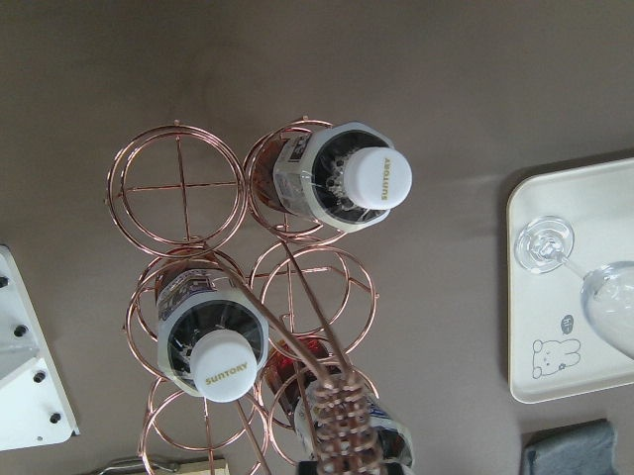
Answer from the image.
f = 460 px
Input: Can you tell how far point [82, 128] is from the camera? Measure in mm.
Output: Approximately 449 millimetres.
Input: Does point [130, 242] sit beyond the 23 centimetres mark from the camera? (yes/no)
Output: Yes.
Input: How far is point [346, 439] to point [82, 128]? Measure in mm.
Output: Approximately 395 millimetres.
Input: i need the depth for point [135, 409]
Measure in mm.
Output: Approximately 566 millimetres.
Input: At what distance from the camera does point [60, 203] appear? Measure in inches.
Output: Approximately 18.5 inches.
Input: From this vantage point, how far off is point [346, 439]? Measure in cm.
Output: Approximately 21.2 centimetres.
